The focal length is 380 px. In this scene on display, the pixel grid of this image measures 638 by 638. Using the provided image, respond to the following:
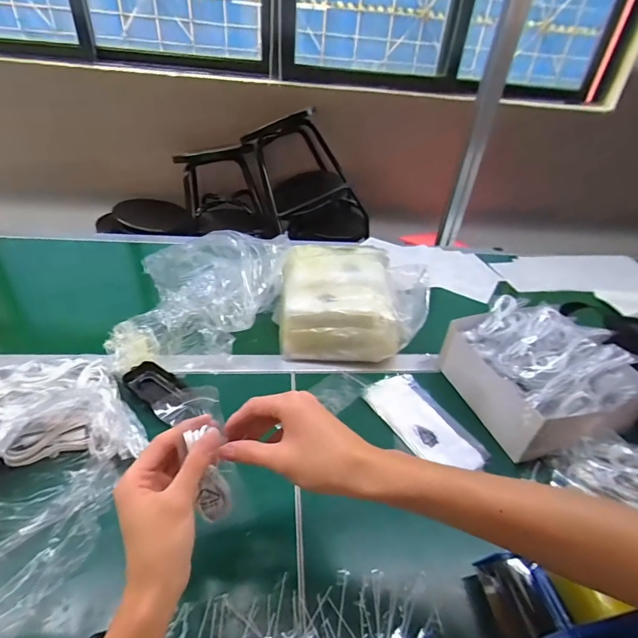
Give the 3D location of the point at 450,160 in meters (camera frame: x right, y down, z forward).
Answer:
(0.430, -0.516, 1.251)

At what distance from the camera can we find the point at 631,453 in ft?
1.58

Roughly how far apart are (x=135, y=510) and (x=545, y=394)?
1.573 ft

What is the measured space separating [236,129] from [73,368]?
1.96 meters

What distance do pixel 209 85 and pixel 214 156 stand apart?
0.84 m

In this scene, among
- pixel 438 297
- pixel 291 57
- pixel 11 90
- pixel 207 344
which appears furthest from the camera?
pixel 11 90

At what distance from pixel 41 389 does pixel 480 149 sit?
975 mm

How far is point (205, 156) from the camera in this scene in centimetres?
146.2

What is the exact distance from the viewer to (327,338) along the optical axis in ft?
1.97

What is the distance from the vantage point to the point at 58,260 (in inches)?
81.51

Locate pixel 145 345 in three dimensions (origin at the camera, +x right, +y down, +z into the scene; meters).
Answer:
(-0.266, 0.040, 0.589)

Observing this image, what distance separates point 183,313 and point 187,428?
1.065 ft

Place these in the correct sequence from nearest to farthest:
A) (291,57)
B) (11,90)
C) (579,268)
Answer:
(579,268)
(291,57)
(11,90)

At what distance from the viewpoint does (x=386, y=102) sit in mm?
1455

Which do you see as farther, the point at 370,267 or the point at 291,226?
the point at 291,226

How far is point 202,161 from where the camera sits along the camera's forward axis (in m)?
1.48

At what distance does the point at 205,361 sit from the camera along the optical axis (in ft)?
1.95

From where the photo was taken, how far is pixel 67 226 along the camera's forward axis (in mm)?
2252

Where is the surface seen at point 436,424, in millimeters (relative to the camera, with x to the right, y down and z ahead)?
(163, 147, 533)

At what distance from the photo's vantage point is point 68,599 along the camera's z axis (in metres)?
0.36

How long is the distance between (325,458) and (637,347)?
2.278 feet

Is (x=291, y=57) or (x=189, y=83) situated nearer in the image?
(x=291, y=57)

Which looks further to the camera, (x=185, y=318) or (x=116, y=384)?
(x=185, y=318)
